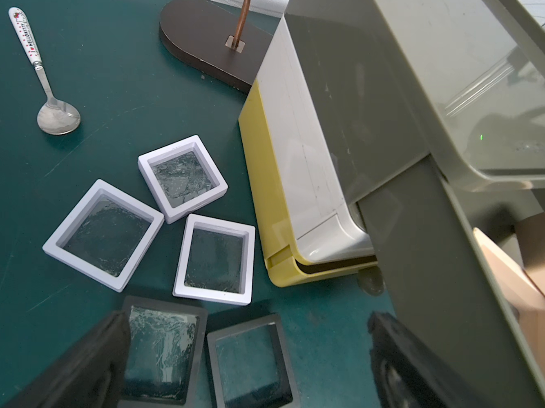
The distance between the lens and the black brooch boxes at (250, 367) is 23.8 centimetres.
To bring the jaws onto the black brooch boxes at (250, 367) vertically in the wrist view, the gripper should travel 15.8 centimetres down.
